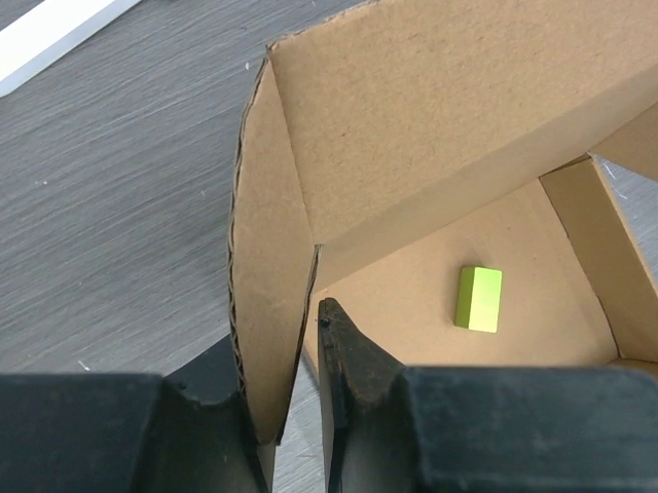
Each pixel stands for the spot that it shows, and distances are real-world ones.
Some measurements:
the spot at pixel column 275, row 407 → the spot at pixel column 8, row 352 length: 13 inches
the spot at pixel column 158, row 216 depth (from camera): 14 inches
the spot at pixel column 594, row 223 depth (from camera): 15 inches
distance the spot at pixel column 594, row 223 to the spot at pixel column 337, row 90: 14 inches
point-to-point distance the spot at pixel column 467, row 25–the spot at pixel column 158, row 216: 12 inches
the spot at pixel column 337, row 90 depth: 4 inches
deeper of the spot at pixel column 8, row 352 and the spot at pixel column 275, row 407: the spot at pixel column 8, row 352
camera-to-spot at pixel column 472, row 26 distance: 4 inches
